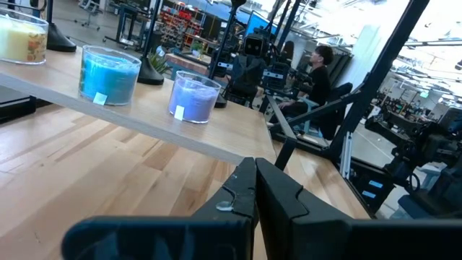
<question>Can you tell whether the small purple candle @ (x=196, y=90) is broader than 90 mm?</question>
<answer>No</answer>
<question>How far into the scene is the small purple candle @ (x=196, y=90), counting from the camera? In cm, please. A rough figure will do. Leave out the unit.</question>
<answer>25</answer>
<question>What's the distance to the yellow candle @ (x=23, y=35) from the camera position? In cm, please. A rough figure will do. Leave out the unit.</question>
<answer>24</answer>
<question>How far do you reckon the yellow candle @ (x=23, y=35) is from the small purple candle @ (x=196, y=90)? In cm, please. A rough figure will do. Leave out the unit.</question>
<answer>18</answer>
